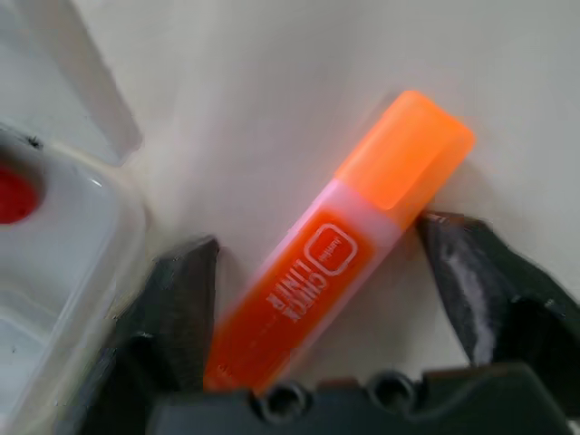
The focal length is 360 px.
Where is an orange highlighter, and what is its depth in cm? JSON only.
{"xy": [375, 195], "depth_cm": 8.8}
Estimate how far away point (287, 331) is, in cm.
9.0
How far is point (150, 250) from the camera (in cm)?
10.6
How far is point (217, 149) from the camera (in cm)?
10.9
